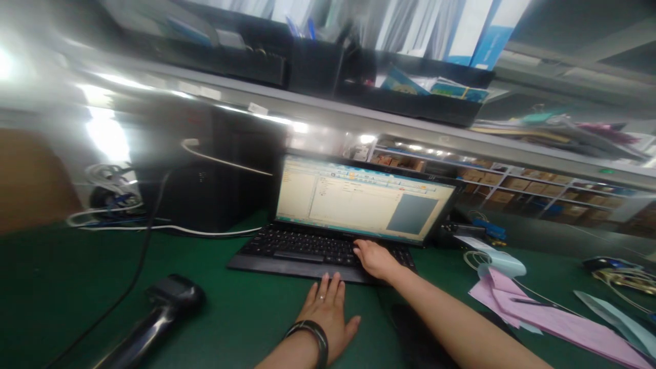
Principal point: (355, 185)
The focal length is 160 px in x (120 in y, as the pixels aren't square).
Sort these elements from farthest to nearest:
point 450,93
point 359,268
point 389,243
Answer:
1. point 389,243
2. point 359,268
3. point 450,93

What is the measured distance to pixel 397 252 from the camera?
1.514 feet

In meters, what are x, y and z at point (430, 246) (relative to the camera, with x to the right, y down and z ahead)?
(0.268, 0.290, 0.580)

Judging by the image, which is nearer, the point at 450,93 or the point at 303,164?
the point at 450,93

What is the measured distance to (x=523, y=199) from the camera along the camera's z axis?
305.32 inches

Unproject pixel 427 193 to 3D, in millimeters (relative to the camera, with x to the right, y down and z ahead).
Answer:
(177, 25, 397)

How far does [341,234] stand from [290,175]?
26.6 centimetres

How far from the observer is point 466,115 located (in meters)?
0.287

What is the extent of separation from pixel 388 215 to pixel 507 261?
14.30 inches

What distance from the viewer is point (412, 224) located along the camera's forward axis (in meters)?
0.608

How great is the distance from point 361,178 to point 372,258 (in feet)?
0.786

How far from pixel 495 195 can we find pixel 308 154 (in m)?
7.138

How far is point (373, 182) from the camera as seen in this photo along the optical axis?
389mm

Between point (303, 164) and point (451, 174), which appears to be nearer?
point (303, 164)

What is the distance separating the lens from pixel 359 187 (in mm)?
395

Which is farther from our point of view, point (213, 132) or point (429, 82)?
point (213, 132)

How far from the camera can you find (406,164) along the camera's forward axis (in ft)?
16.874

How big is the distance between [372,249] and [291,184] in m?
0.282

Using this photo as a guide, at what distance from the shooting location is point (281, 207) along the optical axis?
422 millimetres

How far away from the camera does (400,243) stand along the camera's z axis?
1.657ft

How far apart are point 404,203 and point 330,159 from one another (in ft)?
1.147

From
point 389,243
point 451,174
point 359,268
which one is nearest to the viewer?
point 359,268

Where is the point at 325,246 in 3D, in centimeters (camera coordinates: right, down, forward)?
(-7.9, 21.4, 43.1)
